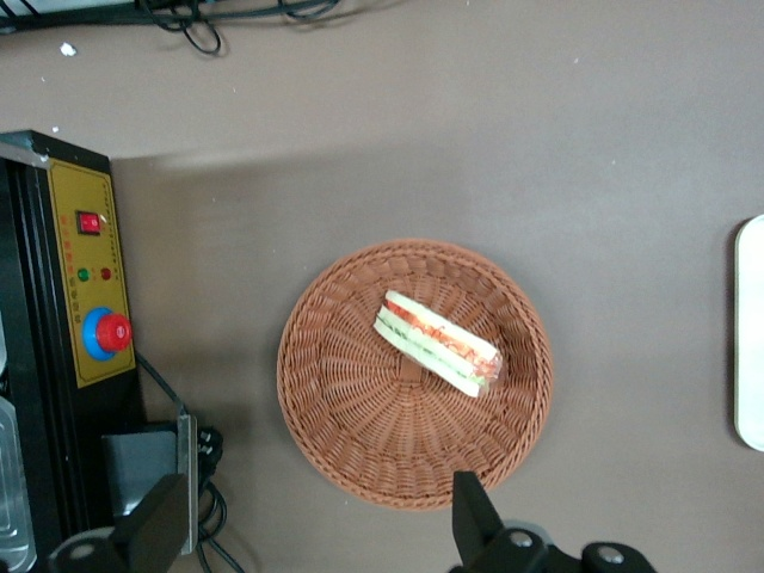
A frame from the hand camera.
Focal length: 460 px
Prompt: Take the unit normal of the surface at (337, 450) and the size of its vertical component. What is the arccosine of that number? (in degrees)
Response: 56

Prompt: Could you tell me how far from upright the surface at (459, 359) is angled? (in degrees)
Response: 49

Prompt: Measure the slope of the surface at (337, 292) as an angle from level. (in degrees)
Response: 57

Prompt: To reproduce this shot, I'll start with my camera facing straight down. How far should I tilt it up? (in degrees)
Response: 5

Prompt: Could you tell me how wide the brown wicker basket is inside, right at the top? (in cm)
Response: 27.1

